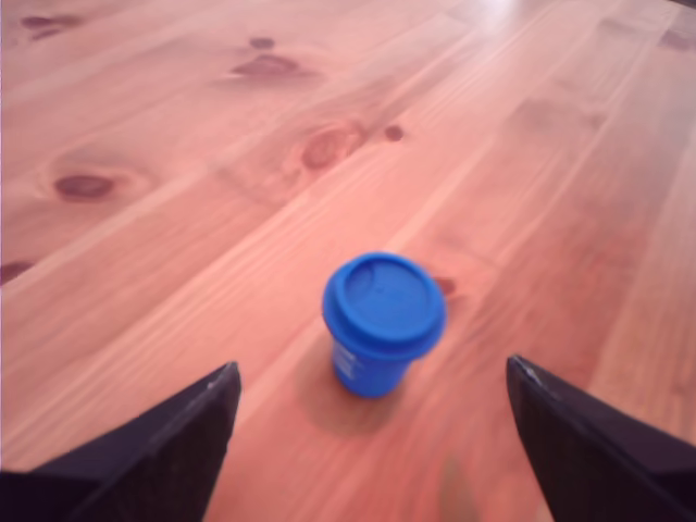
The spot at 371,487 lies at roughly 146 mm from the camera.
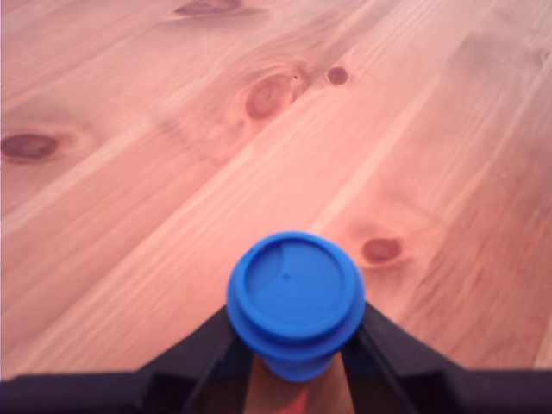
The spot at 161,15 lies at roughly 220 mm from the camera.
